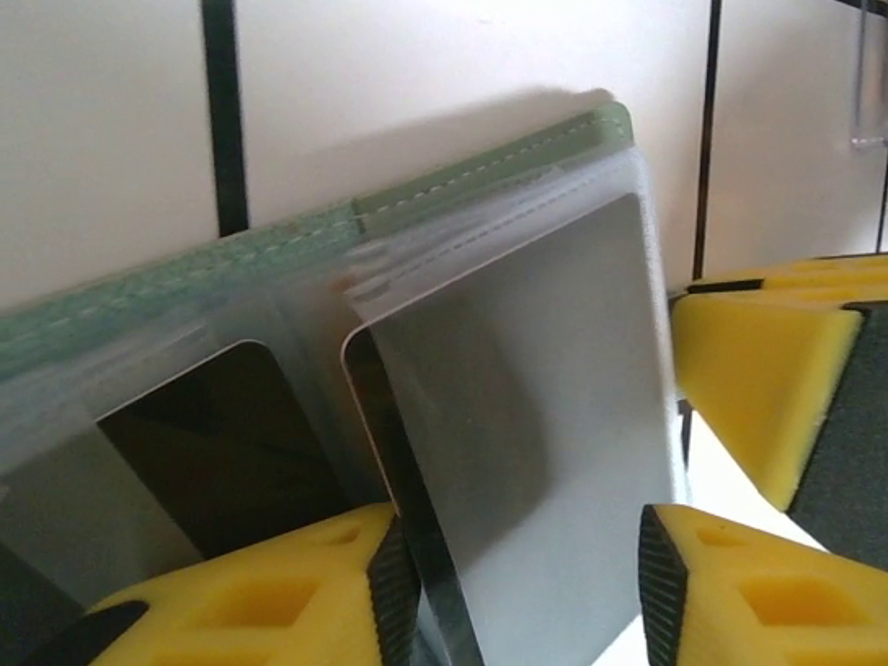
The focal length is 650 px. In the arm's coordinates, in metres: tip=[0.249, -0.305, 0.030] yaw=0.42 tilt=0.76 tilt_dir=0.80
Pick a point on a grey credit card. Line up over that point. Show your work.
Grey credit card: at (523, 392)
Spot straight below the gripper: (502, 516)
Offset right in the picture ≈ 0.004 m
Offset up in the picture ≈ 0.019 m
Picture right, in the arm's axes = (cos(yaw), sin(yaw)) = (cos(0.42), sin(0.42)) = (0.913, 0.408)
Picture up, in the arm's axes = (-sin(yaw), cos(yaw)) = (-0.408, 0.913)
Move = offset right × picture right + offset up × picture up = 0.004 × (0.913, 0.408) + 0.019 × (-0.408, 0.913) = (-0.004, 0.019) m
Goal = tip + move = (0.249, -0.305) + (-0.004, 0.019) = (0.245, -0.286) m
Distance to move = √((-0.004)² + 0.019²) = 0.019 m
Already lined up (within 0.02 m)? 0.019 < 0.02, so yes
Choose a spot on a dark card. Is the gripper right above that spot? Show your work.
Dark card: at (203, 441)
Spot straight below the gripper: (502, 516)
Offset right in the picture ≈ -0.037 m
Offset up in the picture ≈ 0.018 m
Picture right, in the arm's axes = (cos(yaw), sin(yaw)) = (cos(0.42), sin(0.42)) = (0.913, 0.408)
Picture up, in the arm's axes = (-sin(yaw), cos(yaw)) = (-0.408, 0.913)
Move = offset right × picture right + offset up × picture up = -0.037 × (0.913, 0.408) + 0.018 × (-0.408, 0.913) = (-0.041, 0.001) m
Goal = tip + move = (0.249, -0.305) + (-0.041, 0.001) = (0.208, -0.304) m
Distance to move = √((-0.041)² + 0.001²) = 0.041 m
Lined up (within 0.02 m)? 0.041 ≥ 0.02, so no
